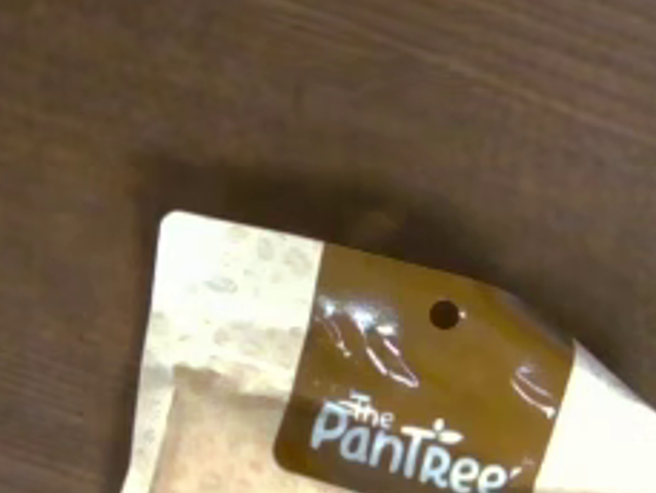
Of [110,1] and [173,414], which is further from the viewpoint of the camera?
[110,1]

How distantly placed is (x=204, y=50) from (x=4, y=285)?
92mm

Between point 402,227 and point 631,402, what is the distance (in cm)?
8.1

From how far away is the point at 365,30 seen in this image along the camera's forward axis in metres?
0.284

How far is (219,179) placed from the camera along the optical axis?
0.277 meters

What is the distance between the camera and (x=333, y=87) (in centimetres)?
28.1

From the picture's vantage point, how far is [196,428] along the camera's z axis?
0.834 ft

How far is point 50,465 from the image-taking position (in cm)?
26.5

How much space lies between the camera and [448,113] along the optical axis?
0.925ft

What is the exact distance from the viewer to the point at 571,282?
278 millimetres

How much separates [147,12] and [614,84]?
140mm

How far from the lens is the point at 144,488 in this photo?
0.838 ft

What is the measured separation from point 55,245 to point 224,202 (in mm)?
52

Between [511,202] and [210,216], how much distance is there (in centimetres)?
8.9

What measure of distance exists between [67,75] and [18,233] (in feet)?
0.162

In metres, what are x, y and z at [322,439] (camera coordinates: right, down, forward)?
(-0.002, 0.053, 0.250)

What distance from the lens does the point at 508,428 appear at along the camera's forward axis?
24.5 cm

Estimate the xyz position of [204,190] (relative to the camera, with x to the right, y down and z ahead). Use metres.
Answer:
(-0.037, -0.016, 0.276)

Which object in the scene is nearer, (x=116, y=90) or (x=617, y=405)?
(x=617, y=405)

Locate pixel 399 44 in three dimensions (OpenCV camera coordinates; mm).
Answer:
(21, -59, 284)

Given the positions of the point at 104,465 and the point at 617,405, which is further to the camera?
the point at 104,465
